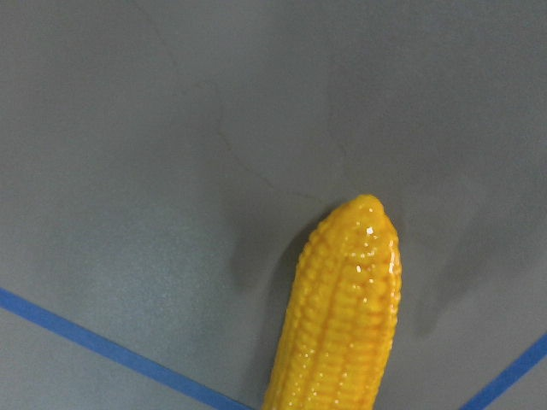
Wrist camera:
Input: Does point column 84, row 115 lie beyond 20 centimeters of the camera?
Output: no
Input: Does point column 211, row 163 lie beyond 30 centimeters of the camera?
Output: no
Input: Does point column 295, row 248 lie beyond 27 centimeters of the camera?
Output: no
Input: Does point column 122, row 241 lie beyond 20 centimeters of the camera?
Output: no
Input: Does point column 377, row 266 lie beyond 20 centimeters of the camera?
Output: no
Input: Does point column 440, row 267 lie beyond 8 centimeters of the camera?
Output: yes
